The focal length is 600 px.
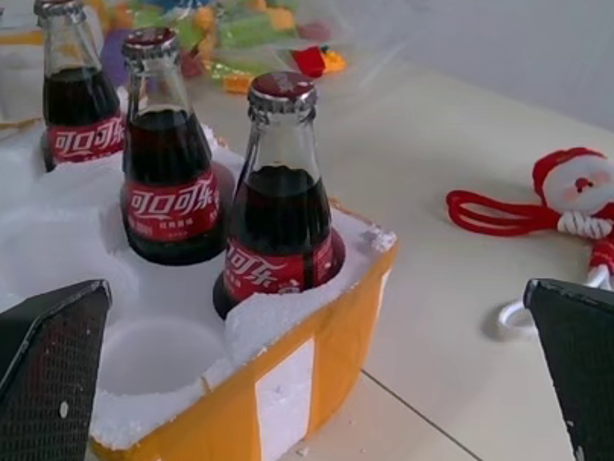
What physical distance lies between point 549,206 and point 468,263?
0.097 meters

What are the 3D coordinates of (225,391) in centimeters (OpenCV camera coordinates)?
(-3.1, 6.2, 22.7)

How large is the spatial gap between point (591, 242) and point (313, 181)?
0.284 meters

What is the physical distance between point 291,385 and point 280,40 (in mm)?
480

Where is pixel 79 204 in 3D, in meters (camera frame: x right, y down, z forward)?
(-0.127, -0.015, 0.328)

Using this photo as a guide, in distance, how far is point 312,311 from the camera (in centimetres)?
25.9

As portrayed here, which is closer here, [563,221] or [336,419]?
[336,419]

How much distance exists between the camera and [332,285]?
10.73 inches

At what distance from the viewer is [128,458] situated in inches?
7.88

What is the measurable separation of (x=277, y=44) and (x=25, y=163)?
354mm

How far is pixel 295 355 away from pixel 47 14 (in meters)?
0.236

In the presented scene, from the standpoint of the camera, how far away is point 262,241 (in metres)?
0.267

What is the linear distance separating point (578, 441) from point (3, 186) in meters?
0.345

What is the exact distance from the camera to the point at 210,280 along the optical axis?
1.039ft

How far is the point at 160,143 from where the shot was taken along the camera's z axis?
11.72 inches

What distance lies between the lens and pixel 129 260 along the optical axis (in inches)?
12.72

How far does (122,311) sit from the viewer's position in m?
0.294

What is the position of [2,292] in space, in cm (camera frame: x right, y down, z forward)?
(-14.4, 2.9, 27.0)

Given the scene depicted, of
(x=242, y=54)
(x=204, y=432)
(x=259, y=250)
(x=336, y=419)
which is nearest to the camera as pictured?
(x=204, y=432)

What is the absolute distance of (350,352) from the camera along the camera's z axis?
0.309 metres

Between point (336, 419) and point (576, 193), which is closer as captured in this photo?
point (336, 419)

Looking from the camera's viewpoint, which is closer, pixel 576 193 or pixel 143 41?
pixel 143 41

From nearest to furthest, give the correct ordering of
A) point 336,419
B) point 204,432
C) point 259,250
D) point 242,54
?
1. point 204,432
2. point 259,250
3. point 336,419
4. point 242,54
